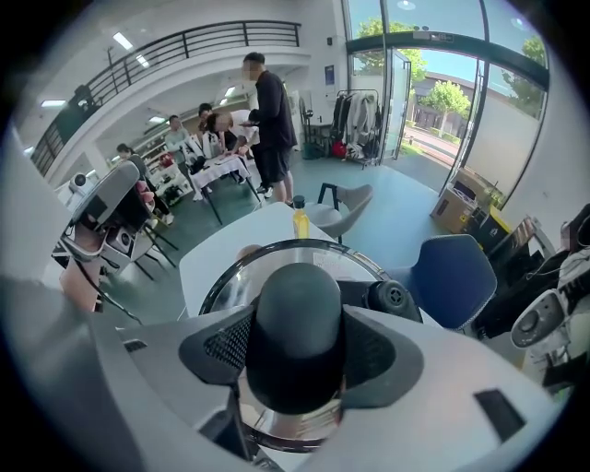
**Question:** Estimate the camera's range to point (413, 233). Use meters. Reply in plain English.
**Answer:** The depth of point (413, 233) is 1.692 meters.

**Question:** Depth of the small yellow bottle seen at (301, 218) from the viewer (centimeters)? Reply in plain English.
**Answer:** The estimated depth of the small yellow bottle seen at (301, 218) from the camera is 46.7 centimeters.

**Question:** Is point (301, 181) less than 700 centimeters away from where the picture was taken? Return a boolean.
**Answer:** True

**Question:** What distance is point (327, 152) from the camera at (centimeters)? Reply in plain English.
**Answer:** Point (327, 152) sits 382.8 centimeters from the camera.

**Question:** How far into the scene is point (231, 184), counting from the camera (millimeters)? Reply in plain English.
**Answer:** Point (231, 184) is at a depth of 3201 millimeters.

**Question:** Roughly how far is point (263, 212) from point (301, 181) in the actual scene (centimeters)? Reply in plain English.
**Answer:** Measured point to point, point (263, 212) and point (301, 181) are 249.2 centimeters apart.

